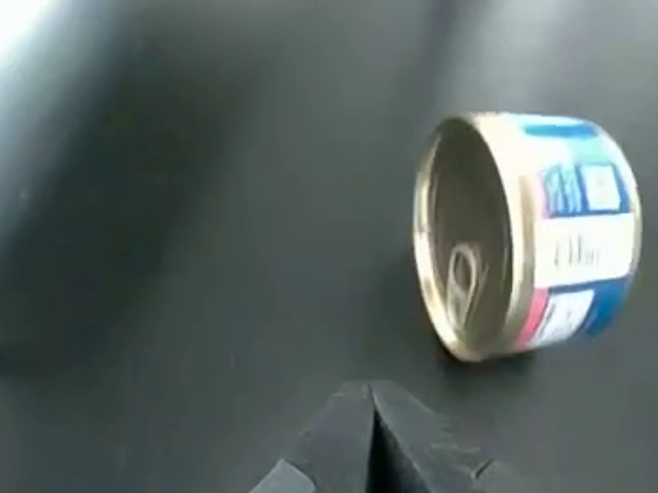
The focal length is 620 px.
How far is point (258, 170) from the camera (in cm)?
27.8
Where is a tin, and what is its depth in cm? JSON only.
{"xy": [526, 237], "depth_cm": 17.9}
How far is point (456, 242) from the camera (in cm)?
22.1
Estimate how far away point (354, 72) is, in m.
0.30
